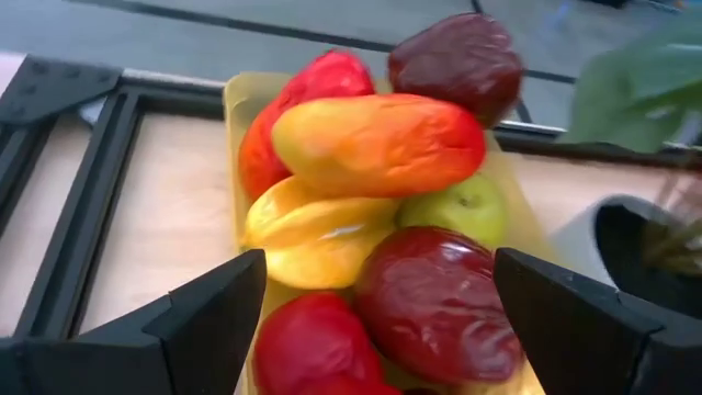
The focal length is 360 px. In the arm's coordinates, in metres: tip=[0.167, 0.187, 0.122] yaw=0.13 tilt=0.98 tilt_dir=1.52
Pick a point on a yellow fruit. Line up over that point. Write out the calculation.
Yellow fruit: at (318, 237)
Spot straight below the gripper: (338, 323)
Error right in the picture ≈ -0.010 m
Error up in the picture ≈ 0.050 m
Picture right, in the arm's axes = (cos(yaw), sin(yaw)) = (cos(0.13), sin(0.13)) = (0.992, 0.130)
Picture up, in the arm's axes = (-sin(yaw), cos(yaw)) = (-0.130, 0.992)
Move = error right × picture right + error up × picture up = -0.010 × (0.992, 0.130) + 0.050 × (-0.130, 0.992) = (-0.016, 0.048) m
New position = tip + move = (0.167, 0.187) + (-0.016, 0.048) = (0.151, 0.235) m
Length of the move = √((-0.016)² + 0.048²) = 0.051 m
Lined up before moving (within 0.02 m)? 0.051 ≥ 0.02, so no
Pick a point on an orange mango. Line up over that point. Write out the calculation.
Orange mango: at (377, 143)
Spot straight below the gripper: (338, 323)
Error right in the picture ≈ 0.009 m
Error up in the picture ≈ 0.077 m
Picture right, in the arm's axes = (cos(yaw), sin(yaw)) = (cos(0.13), sin(0.13)) = (0.992, 0.130)
Picture up, in the arm's axes = (-sin(yaw), cos(yaw)) = (-0.130, 0.992)
Move = error right × picture right + error up × picture up = 0.009 × (0.992, 0.130) + 0.077 × (-0.130, 0.992) = (-0.001, 0.078) m
New position = tip + move = (0.167, 0.187) + (-0.001, 0.078) = (0.166, 0.265) m
Length of the move = √((-0.001)² + 0.078²) = 0.078 m
Lined up before moving (within 0.02 m)? 0.078 ≥ 0.02, so no
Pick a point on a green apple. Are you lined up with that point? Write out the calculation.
Green apple: at (466, 206)
Spot straight below the gripper: (338, 323)
Error right in the picture ≈ 0.081 m
Error up in the picture ≈ 0.078 m
Picture right, in the arm's axes = (cos(yaw), sin(yaw)) = (cos(0.13), sin(0.13)) = (0.992, 0.130)
Picture up, in the arm's axes = (-sin(yaw), cos(yaw)) = (-0.130, 0.992)
Move = error right × picture right + error up × picture up = 0.081 × (0.992, 0.130) + 0.078 × (-0.130, 0.992) = (0.070, 0.088) m
New position = tip + move = (0.167, 0.187) + (0.070, 0.088) = (0.237, 0.275) m
Length of the move = √(0.070² + 0.088²) = 0.112 m
Lined up (within 0.02 m)? 0.112 ≥ 0.02, so no
